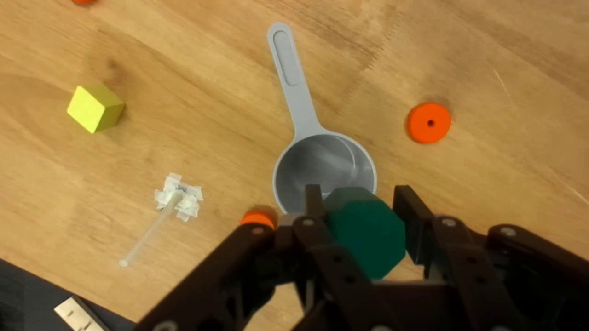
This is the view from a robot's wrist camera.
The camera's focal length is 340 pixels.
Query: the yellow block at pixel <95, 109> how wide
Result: ~45 millimetres
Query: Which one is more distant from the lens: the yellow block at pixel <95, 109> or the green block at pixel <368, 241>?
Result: the yellow block
